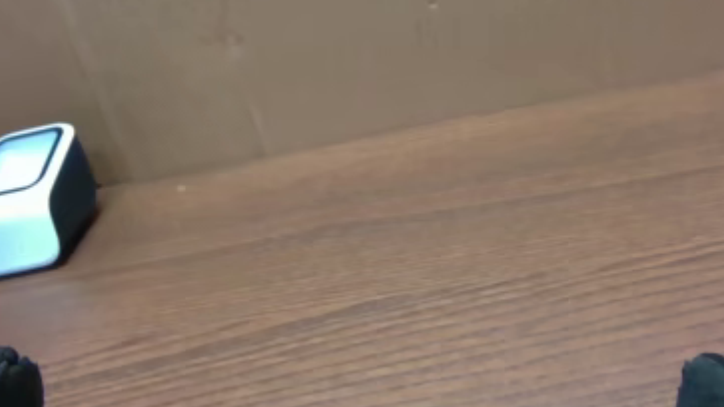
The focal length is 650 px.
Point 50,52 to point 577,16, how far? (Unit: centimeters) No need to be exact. approx. 50 centimeters
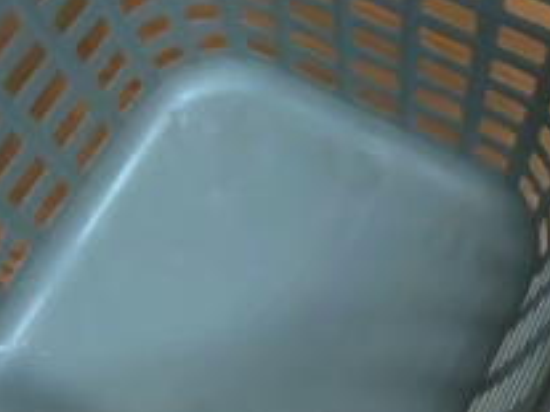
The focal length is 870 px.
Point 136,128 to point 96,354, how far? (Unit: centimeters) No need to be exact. approx. 13 centimeters
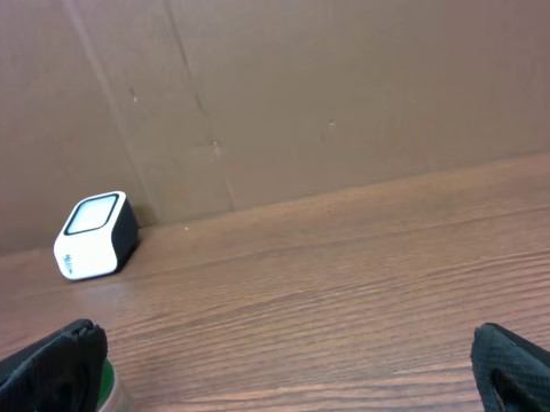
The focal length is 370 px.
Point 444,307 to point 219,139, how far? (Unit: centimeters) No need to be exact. approx. 43 centimeters
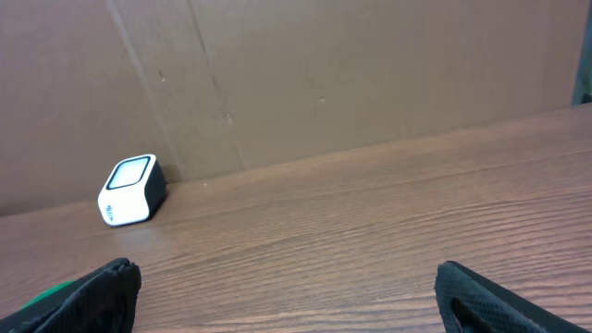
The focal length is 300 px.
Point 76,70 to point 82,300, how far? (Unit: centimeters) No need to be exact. approx. 68 centimeters
